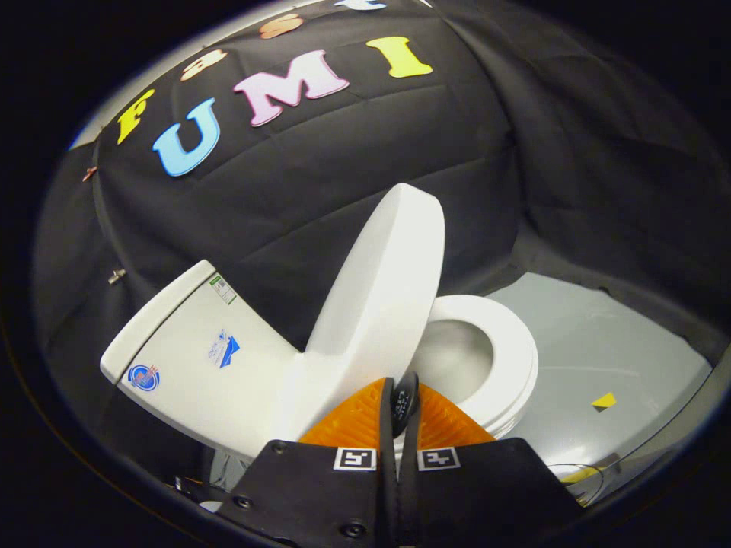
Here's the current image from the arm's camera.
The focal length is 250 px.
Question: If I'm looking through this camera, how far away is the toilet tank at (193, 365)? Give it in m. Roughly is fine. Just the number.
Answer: 0.27

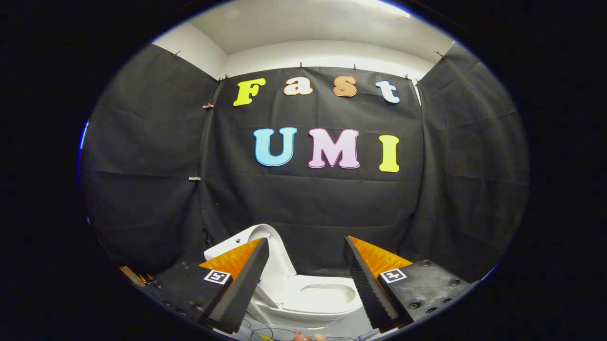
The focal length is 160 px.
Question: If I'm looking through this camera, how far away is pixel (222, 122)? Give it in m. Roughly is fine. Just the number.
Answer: 1.06

